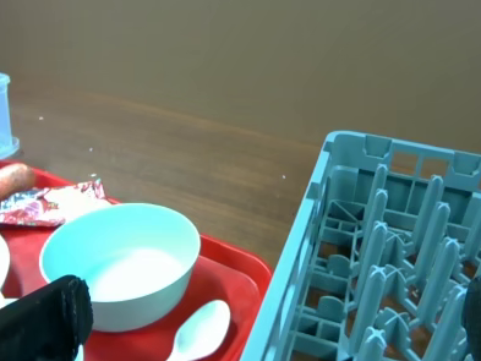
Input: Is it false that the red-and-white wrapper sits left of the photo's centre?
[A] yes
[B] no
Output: B
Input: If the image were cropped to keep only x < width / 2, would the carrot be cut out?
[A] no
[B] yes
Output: A
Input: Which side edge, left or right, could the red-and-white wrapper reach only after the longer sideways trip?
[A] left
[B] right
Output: B
